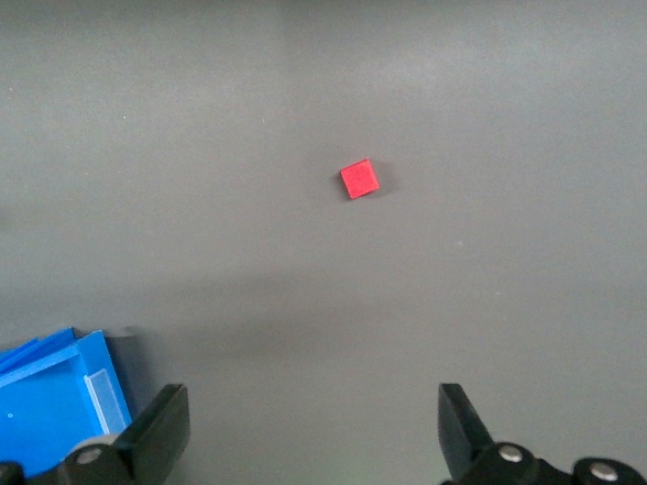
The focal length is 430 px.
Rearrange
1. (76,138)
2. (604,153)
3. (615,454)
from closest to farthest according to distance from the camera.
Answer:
(604,153)
(76,138)
(615,454)

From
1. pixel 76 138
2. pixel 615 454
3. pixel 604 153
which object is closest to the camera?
pixel 604 153

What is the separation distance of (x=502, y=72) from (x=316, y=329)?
398 mm

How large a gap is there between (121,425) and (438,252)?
1.604ft

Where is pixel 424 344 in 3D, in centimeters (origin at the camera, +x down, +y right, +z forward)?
(14.0, 13.8, 57.6)

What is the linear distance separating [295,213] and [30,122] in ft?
1.181

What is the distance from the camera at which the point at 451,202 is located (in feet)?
1.747

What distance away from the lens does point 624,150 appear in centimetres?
50.3

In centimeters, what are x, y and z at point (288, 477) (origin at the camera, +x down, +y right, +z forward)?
(35.9, -5.3, 64.0)

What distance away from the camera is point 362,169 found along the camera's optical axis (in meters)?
0.520

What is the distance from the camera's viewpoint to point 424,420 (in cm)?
60.0

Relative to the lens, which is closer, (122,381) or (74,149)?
(74,149)

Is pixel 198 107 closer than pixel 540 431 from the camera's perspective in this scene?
Yes

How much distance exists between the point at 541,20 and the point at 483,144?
0.149 m

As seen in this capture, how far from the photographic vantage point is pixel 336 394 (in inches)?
23.69

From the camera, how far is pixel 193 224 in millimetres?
564

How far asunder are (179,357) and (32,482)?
1.745 ft

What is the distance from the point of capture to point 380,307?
569 millimetres

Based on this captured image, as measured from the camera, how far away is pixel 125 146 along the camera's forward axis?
54.9 cm

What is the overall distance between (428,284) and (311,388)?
22.3cm

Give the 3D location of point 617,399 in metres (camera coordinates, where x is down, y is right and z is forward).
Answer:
(0.218, 0.408, 0.572)

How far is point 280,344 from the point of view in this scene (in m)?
0.592

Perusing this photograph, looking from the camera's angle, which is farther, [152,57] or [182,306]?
[182,306]
